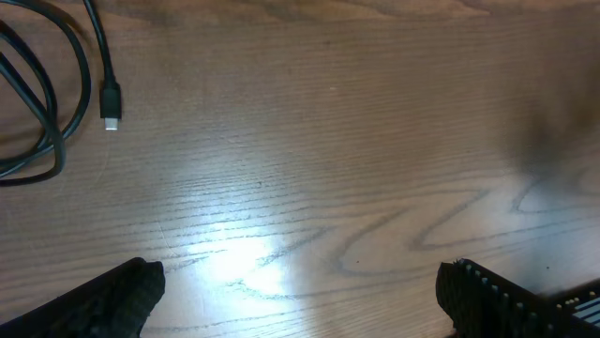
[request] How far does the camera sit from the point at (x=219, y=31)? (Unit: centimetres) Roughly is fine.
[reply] Roughly 22 centimetres.
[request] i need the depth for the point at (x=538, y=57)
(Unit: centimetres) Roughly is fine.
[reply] Around 31 centimetres.
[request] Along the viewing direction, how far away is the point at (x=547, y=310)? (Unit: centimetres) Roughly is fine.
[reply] Roughly 6 centimetres from the viewpoint.
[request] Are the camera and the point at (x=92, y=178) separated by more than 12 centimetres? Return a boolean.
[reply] True
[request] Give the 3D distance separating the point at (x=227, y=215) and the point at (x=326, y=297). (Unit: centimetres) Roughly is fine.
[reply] Just about 14 centimetres.
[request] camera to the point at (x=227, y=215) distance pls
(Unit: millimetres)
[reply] Approximately 257 millimetres.
